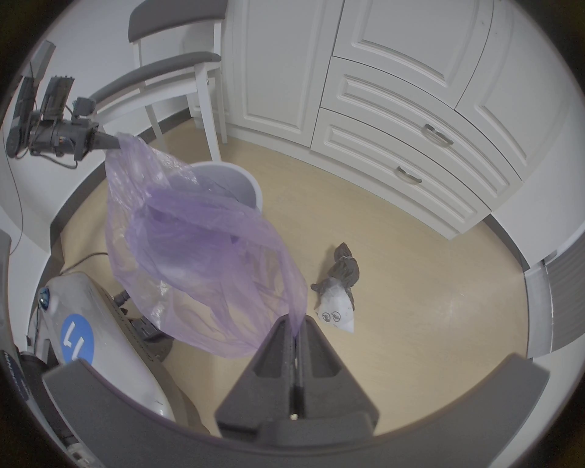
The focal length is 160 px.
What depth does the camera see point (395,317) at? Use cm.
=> 38.9
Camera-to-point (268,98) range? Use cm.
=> 50.6
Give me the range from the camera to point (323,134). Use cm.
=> 54.1
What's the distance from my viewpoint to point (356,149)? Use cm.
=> 52.2
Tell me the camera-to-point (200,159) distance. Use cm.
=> 63.8
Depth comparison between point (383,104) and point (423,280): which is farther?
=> point (423,280)
